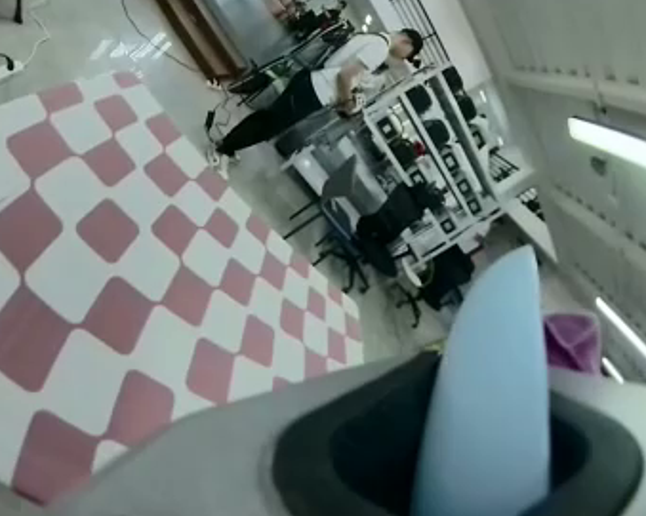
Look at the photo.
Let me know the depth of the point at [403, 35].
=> 157.0 cm
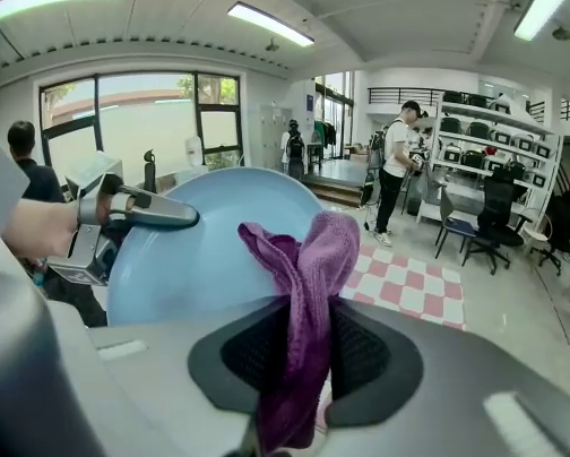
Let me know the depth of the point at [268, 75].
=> 296.4 cm
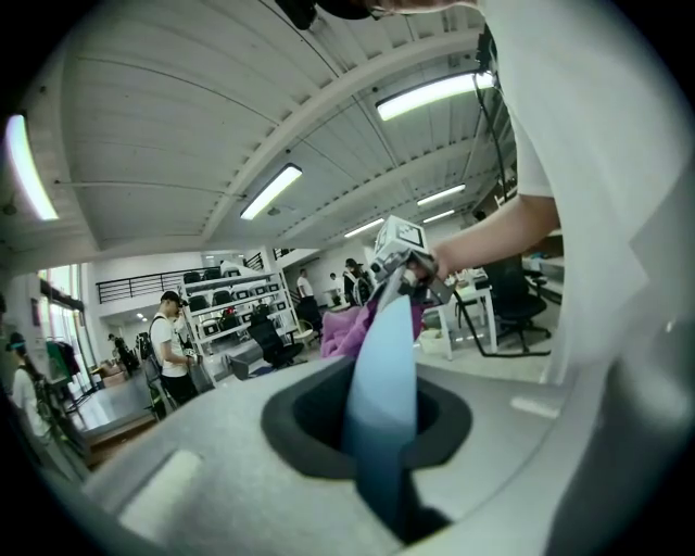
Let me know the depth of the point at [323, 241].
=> 491.2 cm
